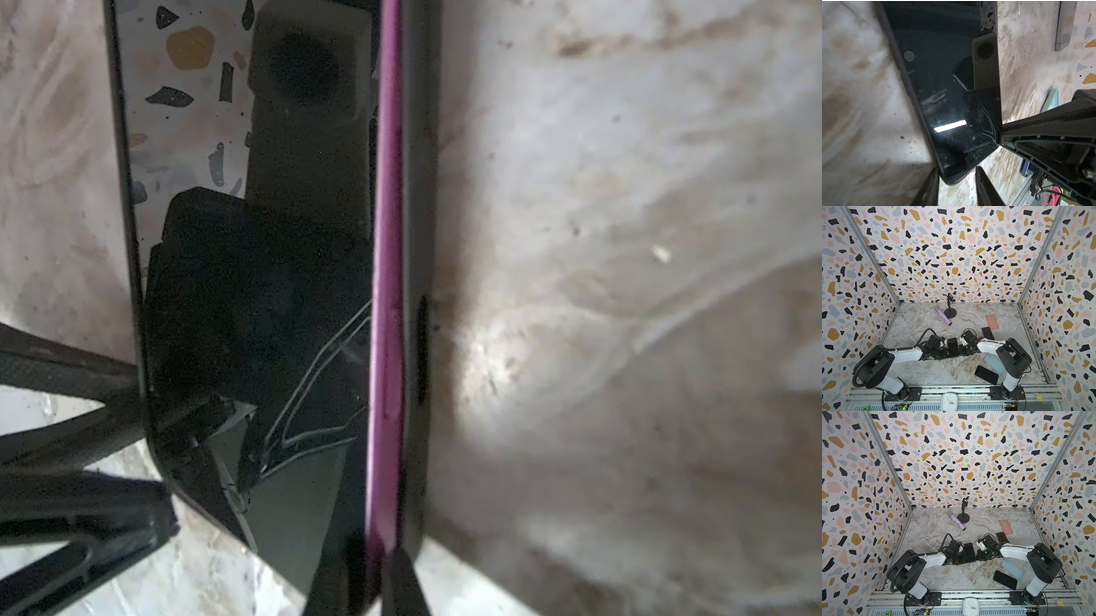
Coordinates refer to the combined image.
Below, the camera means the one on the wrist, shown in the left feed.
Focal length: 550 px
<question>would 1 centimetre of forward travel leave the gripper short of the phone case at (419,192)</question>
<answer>Yep.</answer>
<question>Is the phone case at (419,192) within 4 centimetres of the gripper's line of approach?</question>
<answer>Nope.</answer>
